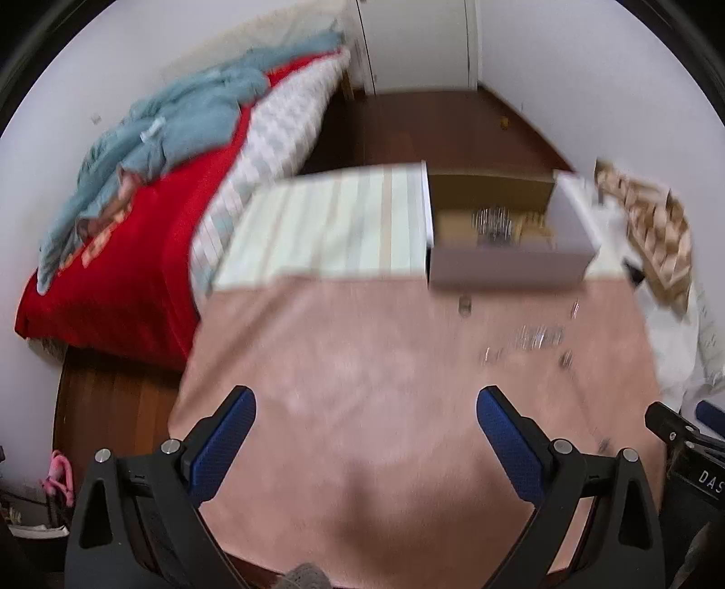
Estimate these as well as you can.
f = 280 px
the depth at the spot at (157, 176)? 512 millimeters from the camera.
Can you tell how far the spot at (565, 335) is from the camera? Roughly 233 millimeters.
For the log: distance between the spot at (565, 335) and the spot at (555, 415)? It's about 85 millimeters.
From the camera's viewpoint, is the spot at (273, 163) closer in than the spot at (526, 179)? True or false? False
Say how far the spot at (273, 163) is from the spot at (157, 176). 363 millimeters or so.
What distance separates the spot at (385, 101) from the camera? It's 1613 millimeters away.
